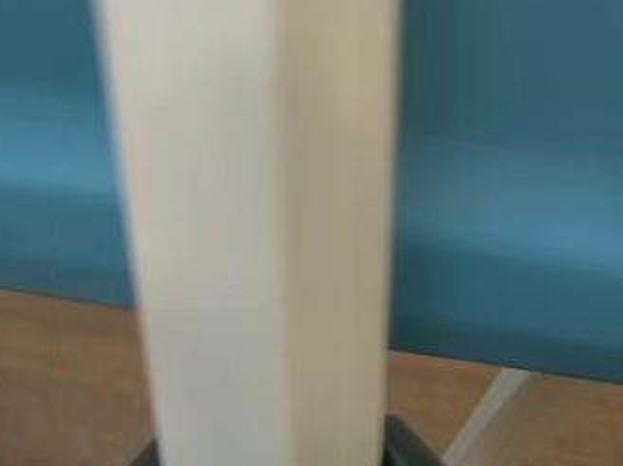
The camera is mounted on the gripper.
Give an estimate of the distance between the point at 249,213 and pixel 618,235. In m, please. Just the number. 0.053
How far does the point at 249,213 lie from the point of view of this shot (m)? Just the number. 0.059
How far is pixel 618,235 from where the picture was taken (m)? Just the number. 0.083
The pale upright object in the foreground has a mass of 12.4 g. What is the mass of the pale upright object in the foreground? Its mass is 12.4 g.
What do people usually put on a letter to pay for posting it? A postage stamp
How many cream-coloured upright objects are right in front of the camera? There is one cream-coloured upright object.
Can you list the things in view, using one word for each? Post, panel, floor
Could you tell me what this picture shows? A blurry, pale cream object with flat sides stands close to the camera, in front of a smooth blue surface and a brown area below.
